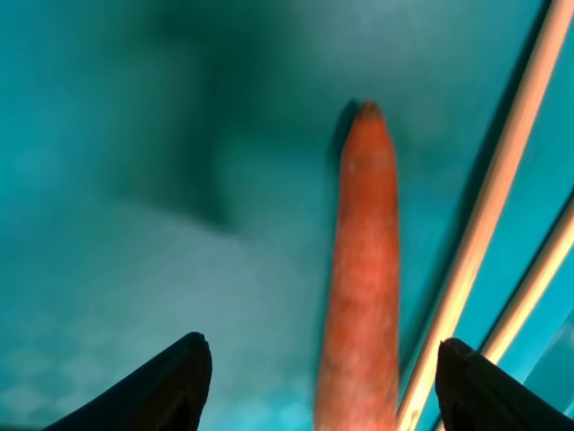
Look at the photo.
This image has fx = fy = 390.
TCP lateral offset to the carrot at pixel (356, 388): 1.1 cm to the right
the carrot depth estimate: 12.1 cm
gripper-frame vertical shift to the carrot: 2.9 cm down
